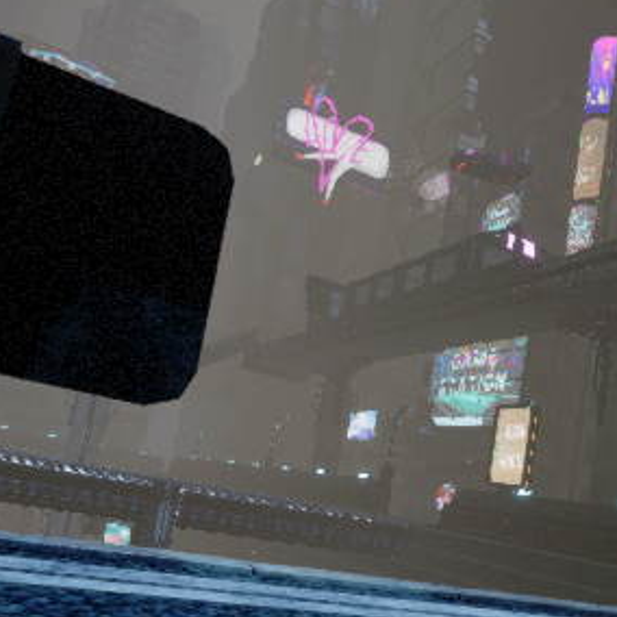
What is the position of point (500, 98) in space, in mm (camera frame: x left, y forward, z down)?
(-14966, 57300, -15824)

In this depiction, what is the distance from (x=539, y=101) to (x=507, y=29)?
8231mm

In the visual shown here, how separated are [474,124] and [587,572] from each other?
181ft

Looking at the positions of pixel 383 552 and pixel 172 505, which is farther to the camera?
pixel 383 552

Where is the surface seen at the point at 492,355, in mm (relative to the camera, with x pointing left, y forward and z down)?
(-12741, 48411, 3517)

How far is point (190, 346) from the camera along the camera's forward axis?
4923mm

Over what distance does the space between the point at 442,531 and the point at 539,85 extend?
121ft

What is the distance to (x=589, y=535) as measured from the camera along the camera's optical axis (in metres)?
25.2

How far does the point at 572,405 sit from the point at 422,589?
4611 cm

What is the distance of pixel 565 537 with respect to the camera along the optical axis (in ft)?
84.8

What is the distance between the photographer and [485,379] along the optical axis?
158 ft

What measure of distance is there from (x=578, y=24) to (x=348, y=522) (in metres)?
39.0

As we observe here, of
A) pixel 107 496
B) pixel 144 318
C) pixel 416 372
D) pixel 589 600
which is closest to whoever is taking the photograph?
pixel 144 318

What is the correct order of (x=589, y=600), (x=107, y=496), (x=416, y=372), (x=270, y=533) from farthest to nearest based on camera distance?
(x=416, y=372)
(x=270, y=533)
(x=107, y=496)
(x=589, y=600)

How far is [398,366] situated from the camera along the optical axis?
67.5 m

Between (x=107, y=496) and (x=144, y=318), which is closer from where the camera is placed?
(x=144, y=318)

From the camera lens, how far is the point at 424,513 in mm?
49980

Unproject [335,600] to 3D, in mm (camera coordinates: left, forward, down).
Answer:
(-112, 2720, 1211)

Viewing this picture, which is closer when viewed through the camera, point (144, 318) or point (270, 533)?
point (144, 318)

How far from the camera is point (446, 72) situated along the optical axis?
252 feet

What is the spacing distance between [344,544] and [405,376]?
34935 millimetres

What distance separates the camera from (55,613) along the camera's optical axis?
5.49ft

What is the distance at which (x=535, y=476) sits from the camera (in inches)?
1748
